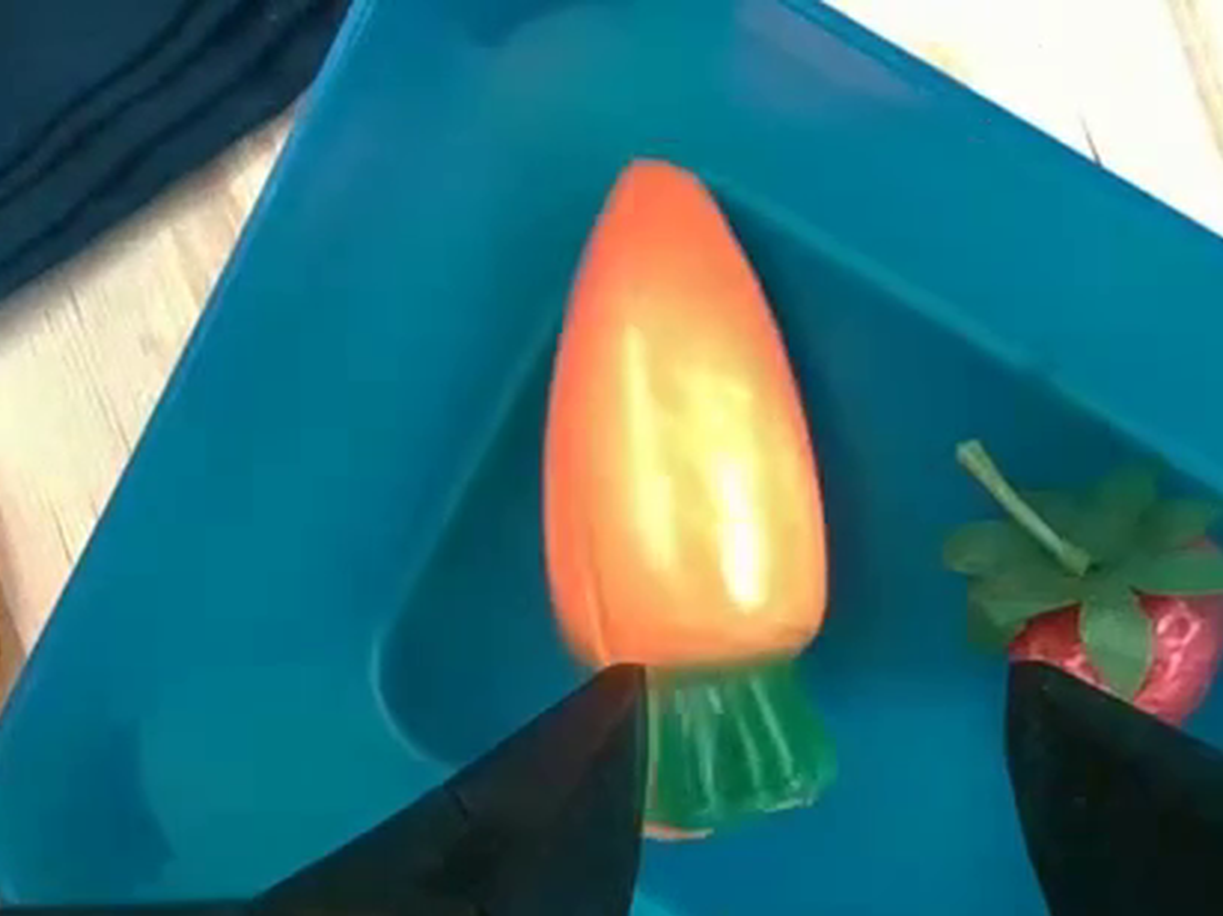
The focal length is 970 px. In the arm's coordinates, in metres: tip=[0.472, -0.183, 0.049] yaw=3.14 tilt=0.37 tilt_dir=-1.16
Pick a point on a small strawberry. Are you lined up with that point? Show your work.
Small strawberry: pixel (1102, 593)
Where the gripper would land: (858, 643)
Error right in the image ≈ 0.032 m
Error up in the image ≈ 0.011 m
Image right, in the arm's axes = (cos(yaw), sin(yaw)) = (cos(3.14), sin(3.14)) = (-1.000, 0.002)
Image up, in the arm's axes = (-sin(yaw), cos(yaw)) = (-0.002, -1.000)
Move = error right × image right + error up × image up = 0.032 × (-1.000, 0.002) + 0.011 × (-0.002, -1.000) = (-0.032, -0.011) m
Target = tip + move = (0.472, -0.183) + (-0.032, -0.011) = (0.440, -0.194) m
Length of the move = √((-0.032)² + (-0.011)²) = 0.034 m
Lined up (within 0.02 m)? 0.034 ≥ 0.02, so no
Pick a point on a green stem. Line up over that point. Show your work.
Green stem: pixel (971, 450)
Where the gripper would land: (858, 643)
Error right in the image ≈ 0.017 m
Error up in the image ≈ 0.030 m
Image right, in the arm's axes = (cos(yaw), sin(yaw)) = (cos(3.14), sin(3.14)) = (-1.000, 0.002)
Image up, in the arm's axes = (-sin(yaw), cos(yaw)) = (-0.002, -1.000)
Move = error right × image right + error up × image up = 0.017 × (-1.000, 0.002) + 0.030 × (-0.002, -1.000) = (-0.017, -0.030) m
Target = tip + move = (0.472, -0.183) + (-0.017, -0.030) = (0.455, -0.213) m
Length of the move = √((-0.017)² + (-0.030)²) = 0.034 m
Lined up already (within 0.02 m)? 0.034 ≥ 0.02, so no
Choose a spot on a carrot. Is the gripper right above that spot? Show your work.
Carrot: pixel (685, 545)
Where the gripper would land: (858, 643)
Error right in the image ≈ -0.020 m
Error up in the image ≈ 0.017 m
Image right, in the arm's axes = (cos(yaw), sin(yaw)) = (cos(3.14), sin(3.14)) = (-1.000, 0.002)
Image up, in the arm's axes = (-sin(yaw), cos(yaw)) = (-0.002, -1.000)
Move = error right × image right + error up × image up = -0.020 × (-1.000, 0.002) + 0.017 × (-0.002, -1.000) = (0.020, -0.017) m
Target = tip + move = (0.472, -0.183) + (0.020, -0.017) = (0.492, -0.200) m
Length of the move = √(0.020² + (-0.017)²) = 0.026 m
Lined up (within 0.02 m)? 0.026 ≥ 0.02, so no
